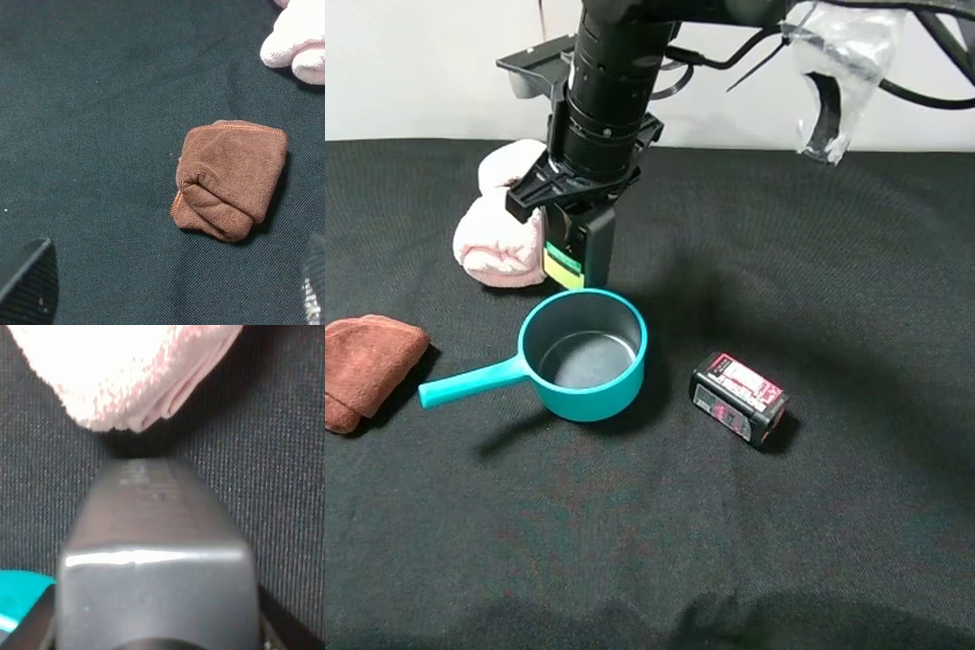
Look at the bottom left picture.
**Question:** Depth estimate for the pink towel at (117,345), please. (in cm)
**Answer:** approx. 14.8 cm

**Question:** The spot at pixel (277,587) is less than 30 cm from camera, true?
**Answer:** yes

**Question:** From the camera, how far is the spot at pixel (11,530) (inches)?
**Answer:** approx. 8.8 in

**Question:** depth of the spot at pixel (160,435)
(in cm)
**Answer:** approx. 21.7 cm

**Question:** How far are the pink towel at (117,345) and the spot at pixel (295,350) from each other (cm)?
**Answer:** approx. 9.3 cm

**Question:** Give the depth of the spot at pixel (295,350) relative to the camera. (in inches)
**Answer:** approx. 8.3 in

